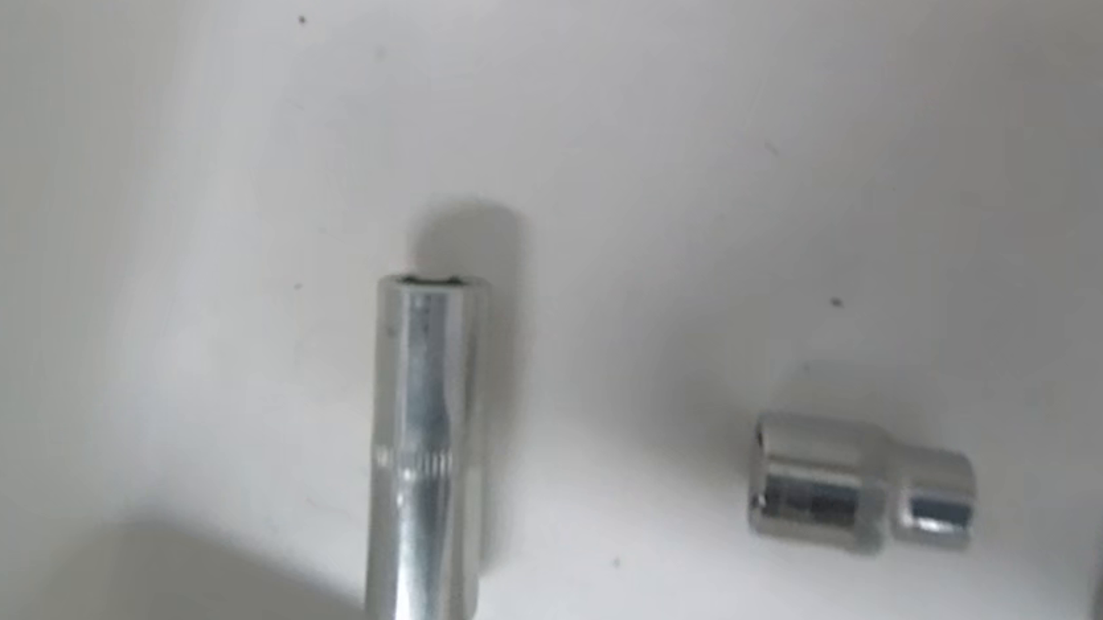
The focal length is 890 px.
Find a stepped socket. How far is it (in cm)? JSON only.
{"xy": [864, 483], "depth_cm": 12.0}
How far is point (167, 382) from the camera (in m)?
0.15
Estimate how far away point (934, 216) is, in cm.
12.8
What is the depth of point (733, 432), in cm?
13.5
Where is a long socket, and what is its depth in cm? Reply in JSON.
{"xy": [427, 452], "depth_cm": 13.6}
